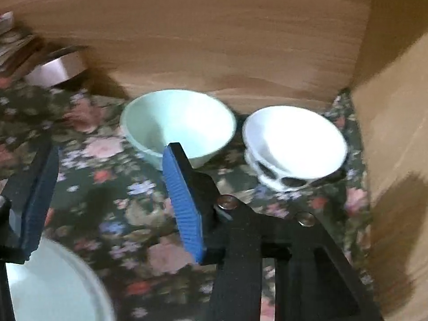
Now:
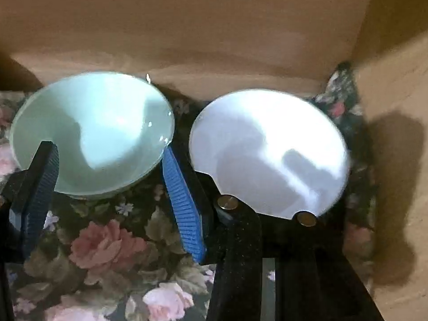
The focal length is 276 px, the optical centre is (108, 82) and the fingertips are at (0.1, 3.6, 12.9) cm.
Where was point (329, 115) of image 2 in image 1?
[335, 127]
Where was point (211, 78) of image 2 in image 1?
[253, 98]
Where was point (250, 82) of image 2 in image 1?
[280, 101]
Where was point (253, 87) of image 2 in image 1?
[281, 106]
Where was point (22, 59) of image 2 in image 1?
[116, 75]
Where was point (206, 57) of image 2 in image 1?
[252, 82]
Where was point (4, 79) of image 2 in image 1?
[97, 90]
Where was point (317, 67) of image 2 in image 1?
[326, 92]
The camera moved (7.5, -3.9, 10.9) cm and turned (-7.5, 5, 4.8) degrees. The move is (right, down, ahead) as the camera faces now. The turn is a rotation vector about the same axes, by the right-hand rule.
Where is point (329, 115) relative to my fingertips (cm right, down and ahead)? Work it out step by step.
Same point in image 1: (335, 127)
Lens distortion: significant, but it mostly cancels in the depth
Corrected for the turn = (335, 127) rotated by (7.5, -5, -4.8) degrees = (297, 72)
Disparity in y = 72 − 115 = -43 px
Pixels from centre = 72 − 82 = -10 px
Depth = (focal length × move down − pixels from centre × move ahead) ÷ disparity = (276 × (-3.9) − (-10) × 10.9) ÷ (-43) = (-1076.4 − (-109)) ÷ (-43) = -967.4 ÷ (-43) = 22.5 cm
Right of the camera ≈ 24.0 cm
Down from the camera ≈ 3.6 cm
Offset = (right, down, depth) − fingertips = (24.0, 3.6, 22.5) − (0.1, 3.6, 12.9) = (23.9, 0.0, 9.6) cm
Between the fingers? no
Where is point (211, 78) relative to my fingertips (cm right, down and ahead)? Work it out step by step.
Same point in image 1: (253, 98)
Lens distortion: significant, but it mostly cancels in the depth
Corrected for the turn = (253, 98) rotated by (7.5, -5, -4.8) degrees = (223, 51)
Disparity in y = 51 − 78 = -27 px
Pixels from centre = 51 − 82 = -31 px
Depth = (focal length × move down − pixels from centre × move ahead) ÷ disparity = (276 × (-3.9) − (-31) × 10.9) ÷ (-27) = (-1076.4 − (-337.9)) ÷ (-27) = -738.5 ÷ (-27) = 27.4 cm
Right of the camera ≈ 10.8 cm
Down from the camera ≈ -0.4 cm
Offset = (right, down, depth) − fingertips = (10.8, -0.4, 27.4) − (0.1, 3.6, 12.9) = (10.7, -4.0, 14.5) cm
Between the fingers? no
